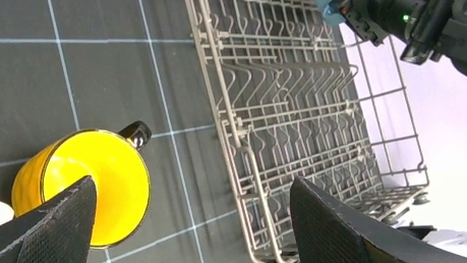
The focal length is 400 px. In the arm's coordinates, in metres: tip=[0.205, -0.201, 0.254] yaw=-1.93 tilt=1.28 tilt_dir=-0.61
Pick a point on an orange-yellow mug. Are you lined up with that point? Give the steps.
Orange-yellow mug: pixel (104, 155)
Going straight down, the gripper lands at: (9, 231)
Offset right in the picture: about 0.048 m
Offset up in the picture: about 0.059 m
Picture right, in the arm's axes = (cos(yaw), sin(yaw)) = (cos(-1.93), sin(-1.93)) = (-0.352, -0.936)
Picture up, in the arm's axes = (-sin(yaw), cos(yaw)) = (0.936, -0.352)
Move = offset right * picture right + offset up * picture up = 0.048 * (-0.352, -0.936) + 0.059 * (0.936, -0.352) = (0.038, -0.066) m
Goal = tip + move = (0.205, -0.201) + (0.038, -0.066) = (0.243, -0.267) m
Distance to move = sqrt(0.038^2 + (-0.066)^2) = 0.076 m
Lined up (within 0.02 m)? 0.076 >= 0.02, so no
